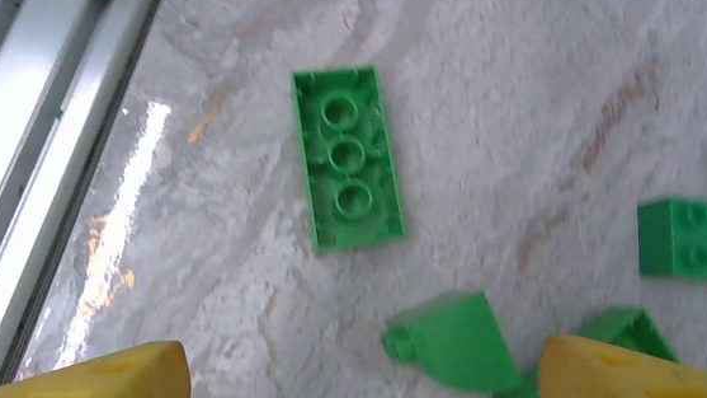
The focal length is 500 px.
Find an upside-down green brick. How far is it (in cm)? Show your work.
Location: (349, 174)
Edge pixels: (336, 70), (361, 245)
Apparent size = sqrt((361 - 336)**2 + (245 - 70)**2) = 177 px
True size ~ 6.5 cm
Distance = focal length * true size / apparent size = 500 * 6.5 / 177 = 18.4 cm
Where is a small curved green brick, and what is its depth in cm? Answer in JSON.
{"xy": [453, 341], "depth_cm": 15.6}
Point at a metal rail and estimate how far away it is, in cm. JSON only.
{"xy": [28, 60], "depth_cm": 18.5}
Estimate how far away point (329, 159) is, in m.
0.18
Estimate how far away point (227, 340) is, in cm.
17.4
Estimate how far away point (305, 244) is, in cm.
18.6
